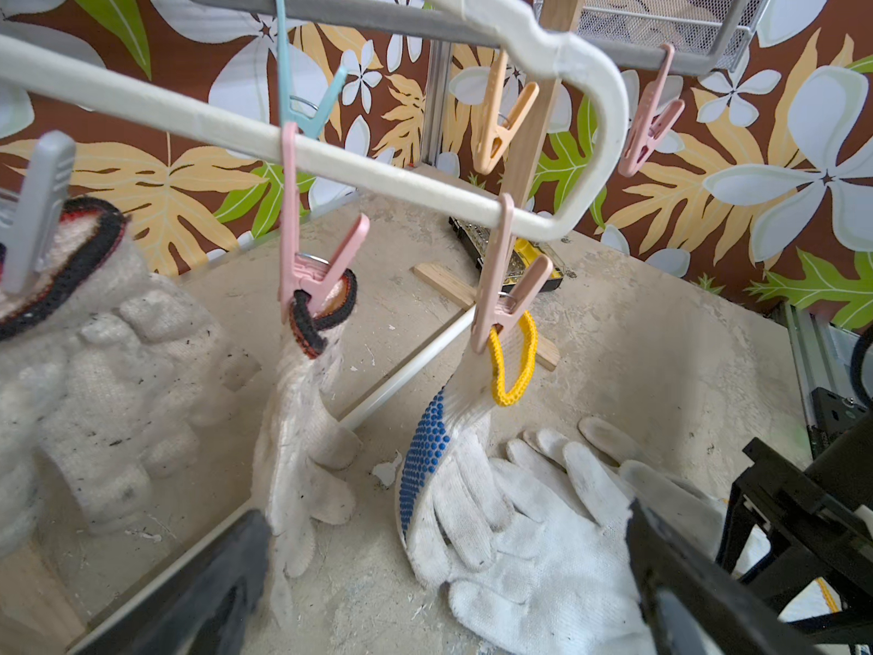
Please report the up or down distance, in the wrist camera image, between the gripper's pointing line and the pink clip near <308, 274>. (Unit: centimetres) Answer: 3.5 up
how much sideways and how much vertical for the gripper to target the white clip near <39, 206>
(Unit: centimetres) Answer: 12.8 left, 6.7 up
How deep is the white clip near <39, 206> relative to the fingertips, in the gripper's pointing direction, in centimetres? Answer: 5.4
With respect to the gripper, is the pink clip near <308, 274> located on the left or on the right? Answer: left
